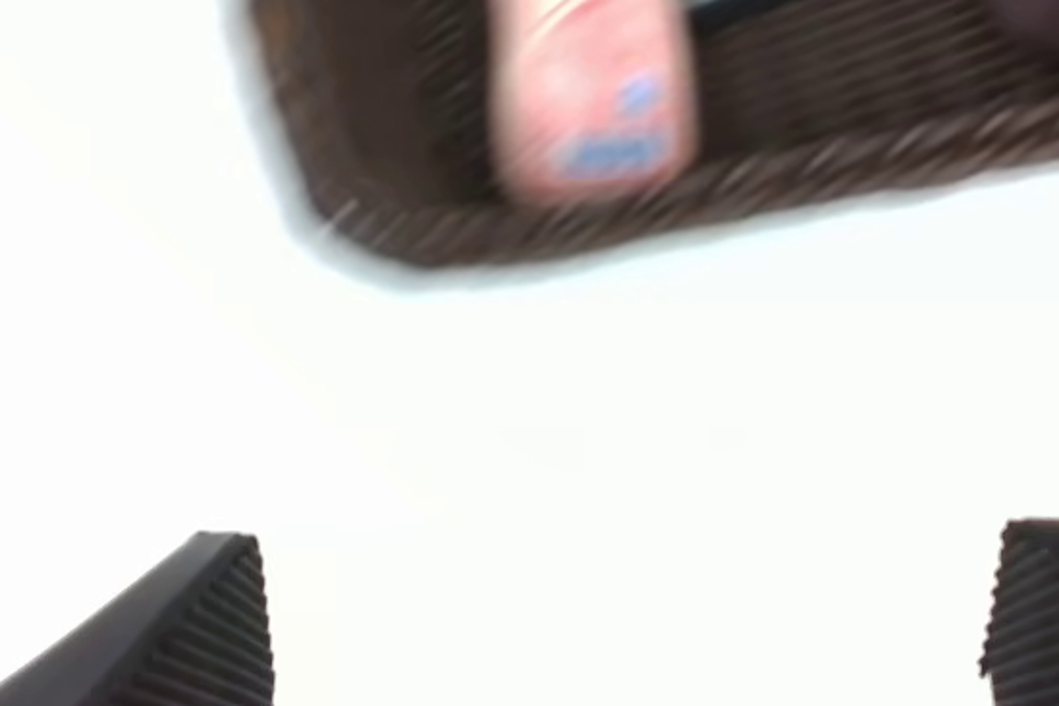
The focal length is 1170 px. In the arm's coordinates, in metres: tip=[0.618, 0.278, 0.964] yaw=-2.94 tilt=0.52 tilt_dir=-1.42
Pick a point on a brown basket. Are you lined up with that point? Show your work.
Brown basket: at (739, 193)
Spot straight below the gripper: (583, 464)
Offset right in the picture ≈ 0.035 m
Offset up in the picture ≈ 0.065 m
Picture right, in the arm's axes = (cos(yaw), sin(yaw)) = (cos(-2.94), sin(-2.94)) = (-0.980, -0.200)
Picture up, in the arm's axes = (-sin(yaw), cos(yaw)) = (0.200, -0.980)
Move = offset right × picture right + offset up × picture up = 0.035 × (-0.980, -0.200) + 0.065 × (0.200, -0.980) = (-0.021, -0.071) m
New position = tip + move = (0.618, 0.278) + (-0.021, -0.071) = (0.597, 0.207) m
Length of the move = √((-0.021)² + (-0.071)²) = 0.074 m
Lined up (within 0.02 m)? 0.074 ≥ 0.02, so no
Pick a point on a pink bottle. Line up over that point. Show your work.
Pink bottle: at (581, 49)
Spot straight below the gripper: (583, 464)
Offset right in the picture ≈ 0.000 m
Offset up in the picture ≈ 0.114 m
Picture right, in the arm's axes = (cos(yaw), sin(yaw)) = (cos(-2.94), sin(-2.94)) = (-0.980, -0.200)
Picture up, in the arm's axes = (-sin(yaw), cos(yaw)) = (0.200, -0.980)
Move = offset right × picture right + offset up × picture up = 0.000 × (-0.980, -0.200) + 0.114 × (0.200, -0.980) = (0.023, -0.112) m
New position = tip + move = (0.618, 0.278) + (0.023, -0.112) = (0.641, 0.166) m
Length of the move = √(0.023² + (-0.112)²) = 0.114 m
Lined up to begin with (within 0.02 m)? 0.114 ≥ 0.02, so no
